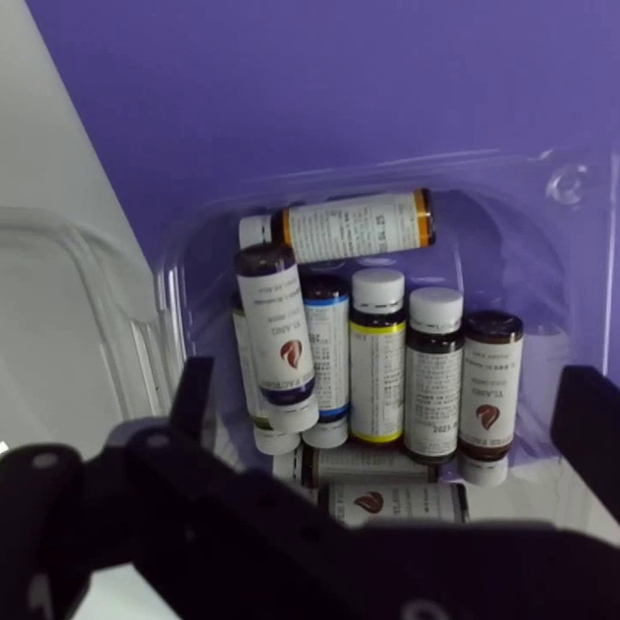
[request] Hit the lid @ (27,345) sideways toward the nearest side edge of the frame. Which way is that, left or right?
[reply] left
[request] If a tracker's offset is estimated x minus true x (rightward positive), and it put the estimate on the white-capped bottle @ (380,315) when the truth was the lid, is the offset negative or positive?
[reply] positive
